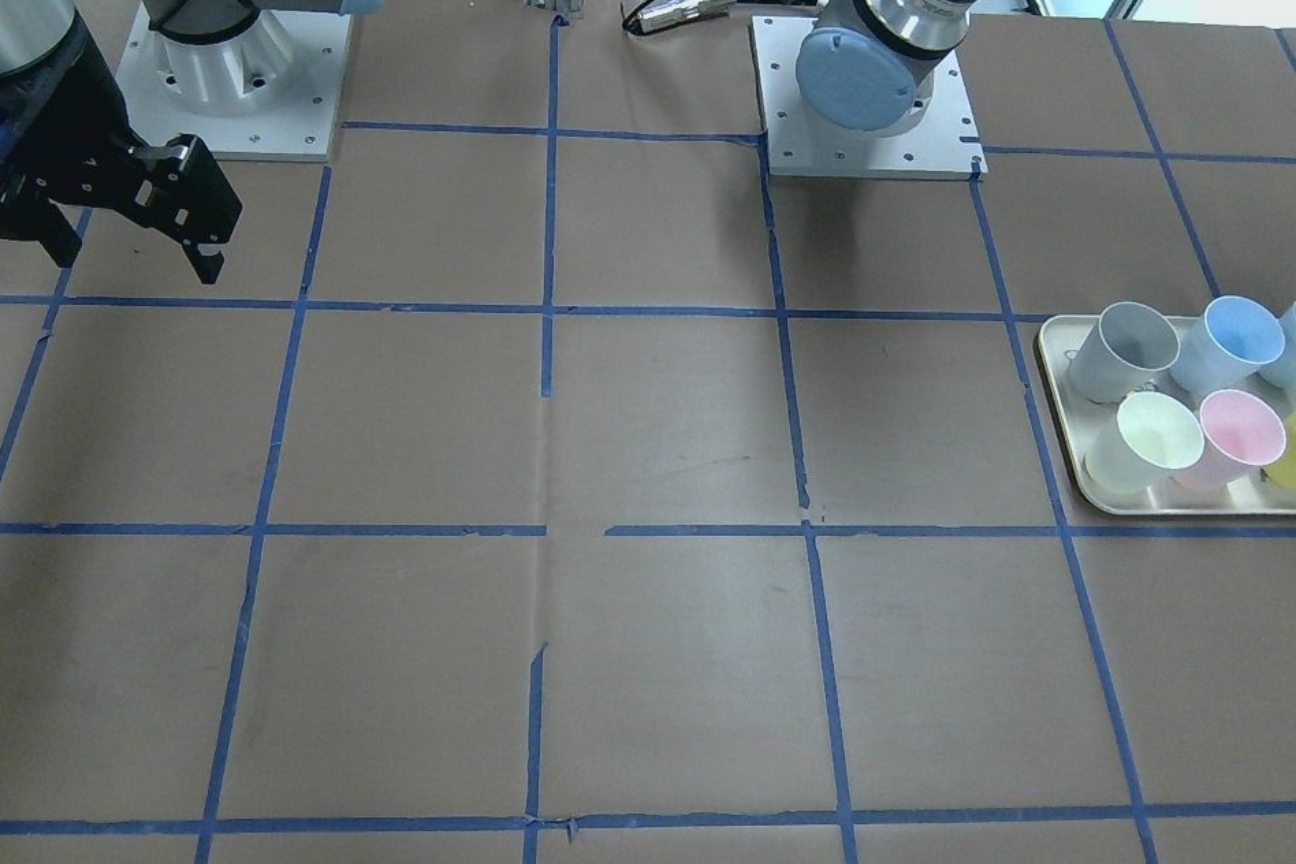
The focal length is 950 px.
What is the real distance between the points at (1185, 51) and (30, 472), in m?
1.394
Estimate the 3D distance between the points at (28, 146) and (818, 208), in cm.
78.1
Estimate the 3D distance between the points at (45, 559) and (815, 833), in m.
0.681
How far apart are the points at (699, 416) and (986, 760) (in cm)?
38.0
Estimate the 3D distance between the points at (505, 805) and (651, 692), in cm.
14.4
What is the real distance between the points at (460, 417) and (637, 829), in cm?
39.2
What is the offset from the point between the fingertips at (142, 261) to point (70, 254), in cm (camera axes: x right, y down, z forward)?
-4.3, -0.4, -0.3
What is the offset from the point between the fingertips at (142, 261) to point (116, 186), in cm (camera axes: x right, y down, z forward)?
2.6, -3.0, -7.9
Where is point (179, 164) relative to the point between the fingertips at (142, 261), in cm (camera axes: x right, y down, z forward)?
6.6, -3.9, -9.3
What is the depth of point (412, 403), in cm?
91.0
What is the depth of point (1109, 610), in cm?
83.6
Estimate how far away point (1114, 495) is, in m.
0.890
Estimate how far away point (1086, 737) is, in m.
0.784
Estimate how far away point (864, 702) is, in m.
0.794
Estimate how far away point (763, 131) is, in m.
1.091
